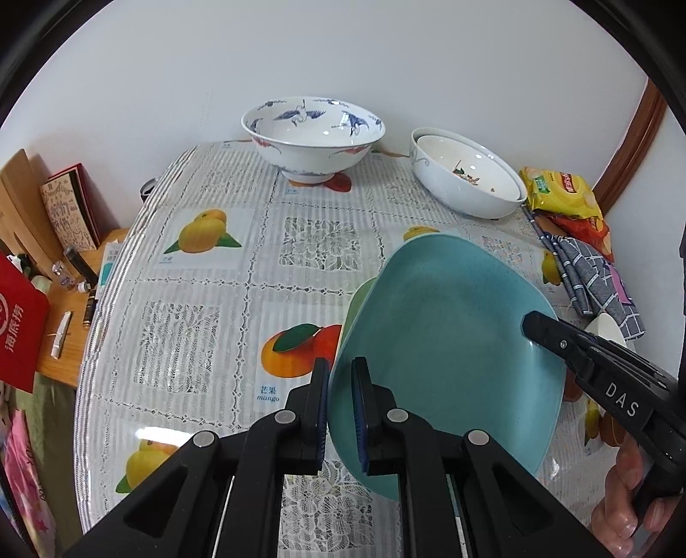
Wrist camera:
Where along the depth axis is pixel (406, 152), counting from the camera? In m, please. approx. 0.406 metres
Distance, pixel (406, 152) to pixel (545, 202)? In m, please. approx. 0.276 metres
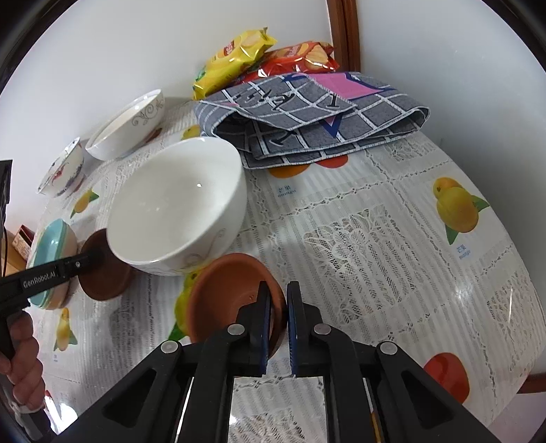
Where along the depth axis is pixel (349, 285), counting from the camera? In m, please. approx. 0.137 metres
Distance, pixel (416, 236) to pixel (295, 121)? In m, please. approx. 0.162 metres
